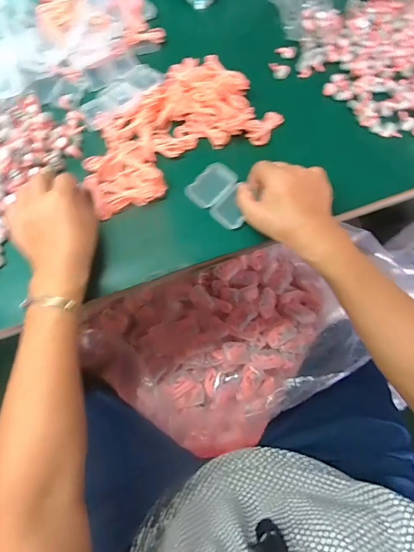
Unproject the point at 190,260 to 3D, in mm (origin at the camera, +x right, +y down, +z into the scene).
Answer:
(-20, -20, 410)

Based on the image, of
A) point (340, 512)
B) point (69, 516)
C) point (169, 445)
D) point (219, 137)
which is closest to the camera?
point (69, 516)

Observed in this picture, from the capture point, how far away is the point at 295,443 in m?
0.583

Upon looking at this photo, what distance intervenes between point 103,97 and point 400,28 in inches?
17.51

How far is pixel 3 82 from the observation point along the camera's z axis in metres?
0.416

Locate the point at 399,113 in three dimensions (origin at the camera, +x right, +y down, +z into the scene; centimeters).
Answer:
(26.0, -22.4, 49.3)

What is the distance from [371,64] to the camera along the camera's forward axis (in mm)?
511

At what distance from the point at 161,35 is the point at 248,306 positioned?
49.0cm

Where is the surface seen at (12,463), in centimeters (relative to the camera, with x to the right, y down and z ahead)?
(-14.6, 13.6, 28.7)

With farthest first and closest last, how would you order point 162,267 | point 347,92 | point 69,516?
point 347,92
point 162,267
point 69,516

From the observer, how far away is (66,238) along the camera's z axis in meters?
0.343

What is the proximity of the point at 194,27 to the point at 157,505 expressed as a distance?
0.809 m

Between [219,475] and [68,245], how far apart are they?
0.305 meters

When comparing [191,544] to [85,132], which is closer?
[191,544]

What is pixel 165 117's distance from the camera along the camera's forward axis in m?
0.446

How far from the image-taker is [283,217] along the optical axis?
1.236 feet

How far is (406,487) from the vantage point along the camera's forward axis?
1.712 feet

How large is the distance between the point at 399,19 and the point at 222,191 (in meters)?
0.402

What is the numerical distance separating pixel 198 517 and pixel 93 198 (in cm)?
34.0

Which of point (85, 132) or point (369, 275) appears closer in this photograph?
point (369, 275)

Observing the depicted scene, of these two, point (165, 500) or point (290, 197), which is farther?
point (165, 500)

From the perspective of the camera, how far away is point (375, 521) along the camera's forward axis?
12.68 inches

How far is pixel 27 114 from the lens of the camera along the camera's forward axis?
0.428 meters
